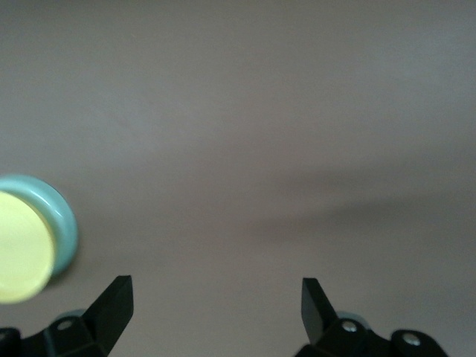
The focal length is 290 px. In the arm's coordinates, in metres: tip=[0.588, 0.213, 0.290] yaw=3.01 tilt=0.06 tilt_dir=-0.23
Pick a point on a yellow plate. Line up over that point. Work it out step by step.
Yellow plate: at (22, 249)
Spot straight below the gripper: (241, 197)
Error right in the picture ≈ -0.319 m
Error up in the picture ≈ -0.064 m
Picture right, in the arm's axes = (cos(yaw), sin(yaw)) = (cos(3.01), sin(3.01)) = (-0.991, 0.131)
Picture up, in the arm's axes = (-sin(yaw), cos(yaw)) = (-0.131, -0.991)
Move = error right × picture right + error up × picture up = -0.319 × (-0.991, 0.131) + (-0.064) × (-0.131, -0.991) = (0.325, 0.022) m
Goal = tip + move = (0.588, 0.213) + (0.325, 0.022) = (0.913, 0.235) m
Distance to move = √(0.325² + 0.022²) = 0.326 m
Lined up already (within 0.02 m)? 0.326 ≥ 0.02, so no
